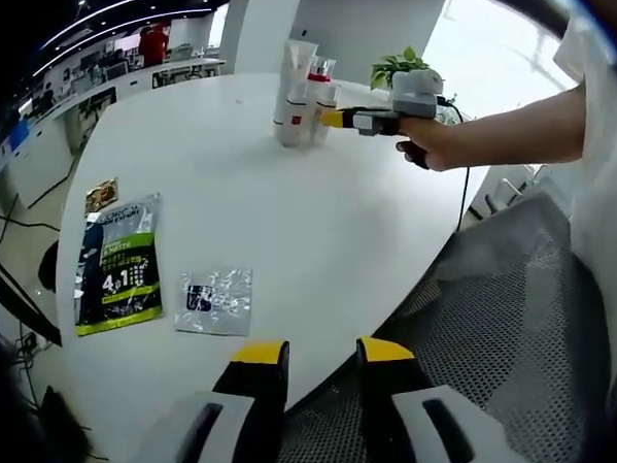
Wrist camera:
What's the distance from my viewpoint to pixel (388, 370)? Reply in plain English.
It's 7.1 cm away.
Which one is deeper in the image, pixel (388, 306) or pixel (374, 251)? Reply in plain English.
I think pixel (374, 251).
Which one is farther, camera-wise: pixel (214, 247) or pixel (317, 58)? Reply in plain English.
Pixel (317, 58) is further.
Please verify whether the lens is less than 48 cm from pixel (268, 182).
Yes
